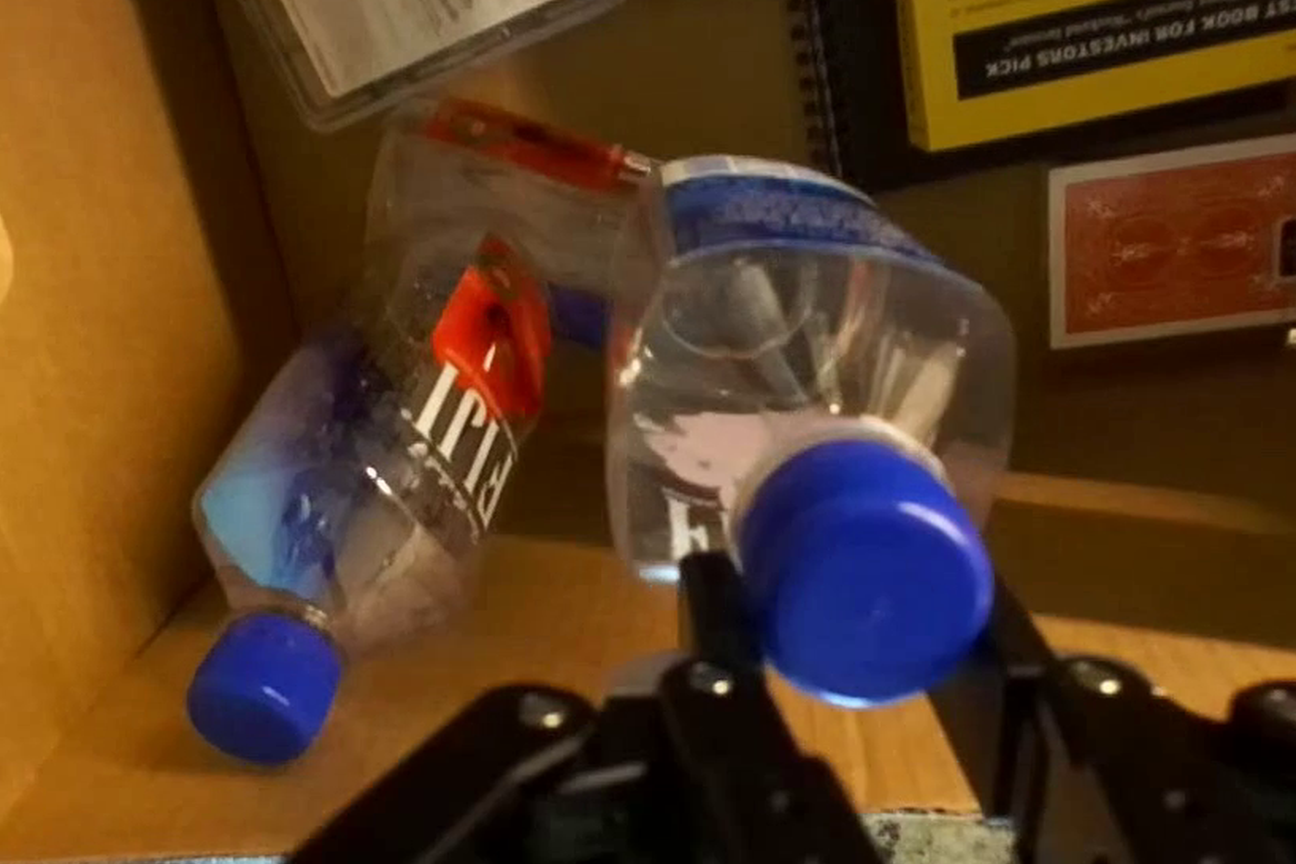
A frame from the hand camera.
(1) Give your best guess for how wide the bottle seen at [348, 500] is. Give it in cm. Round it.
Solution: 7
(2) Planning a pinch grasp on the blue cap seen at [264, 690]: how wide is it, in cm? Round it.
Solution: 3
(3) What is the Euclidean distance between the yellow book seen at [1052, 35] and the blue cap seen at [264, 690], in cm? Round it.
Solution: 30
